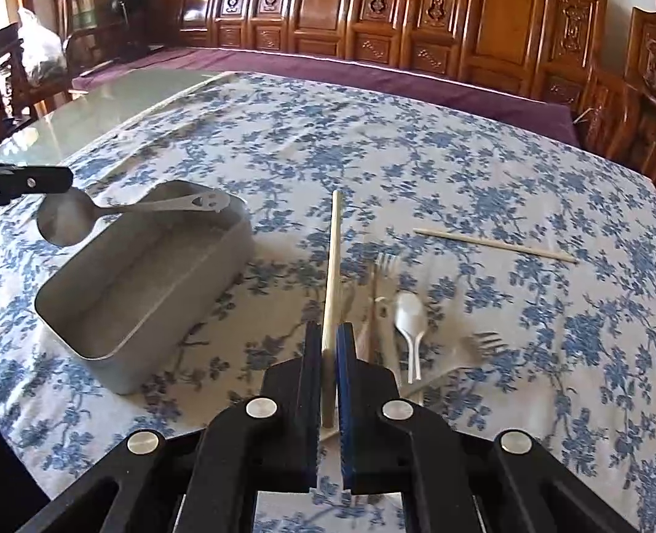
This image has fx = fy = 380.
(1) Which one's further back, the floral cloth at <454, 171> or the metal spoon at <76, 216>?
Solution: floral cloth
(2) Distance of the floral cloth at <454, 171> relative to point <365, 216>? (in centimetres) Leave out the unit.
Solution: 17
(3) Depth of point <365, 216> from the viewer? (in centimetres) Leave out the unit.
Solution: 42
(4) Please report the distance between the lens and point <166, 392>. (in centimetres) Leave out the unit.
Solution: 27
